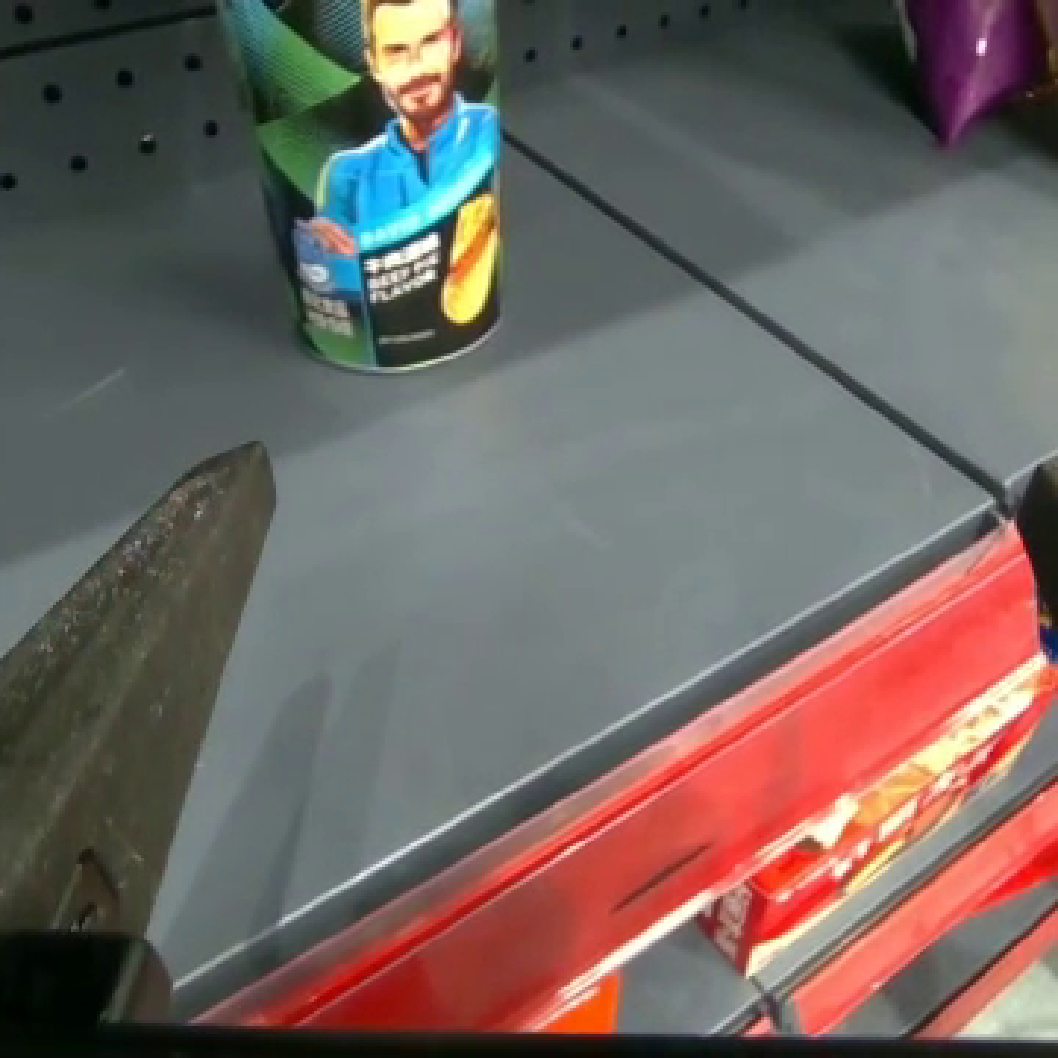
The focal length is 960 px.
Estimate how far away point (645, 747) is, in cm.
20.0
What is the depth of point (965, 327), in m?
0.295
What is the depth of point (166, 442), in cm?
25.9
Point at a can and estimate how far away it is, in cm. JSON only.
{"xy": [371, 72], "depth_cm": 22.2}
